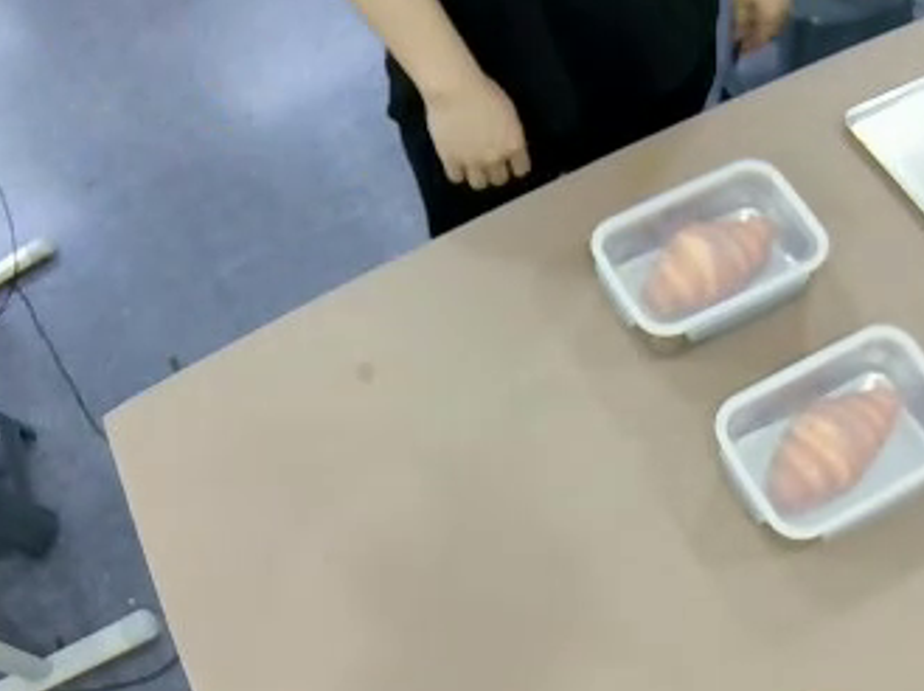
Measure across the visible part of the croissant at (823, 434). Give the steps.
Actual size ≈ 7.3 cm
Edges: (802, 413), (864, 475)
Apparent size = √((864 - 802)² + (475 - 413)²) = 88 px
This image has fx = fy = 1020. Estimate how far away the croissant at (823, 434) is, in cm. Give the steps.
Distance from the camera = focal length · actual size / apparent size = 1020 · 7.3 / 88 = 84.6 cm
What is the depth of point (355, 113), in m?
2.251
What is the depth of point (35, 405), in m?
2.082
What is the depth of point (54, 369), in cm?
211.1
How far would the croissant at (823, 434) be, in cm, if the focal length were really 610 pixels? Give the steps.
Distance from the camera = focal length · actual size / apparent size = 610 · 7.3 / 88 = 50.6 cm
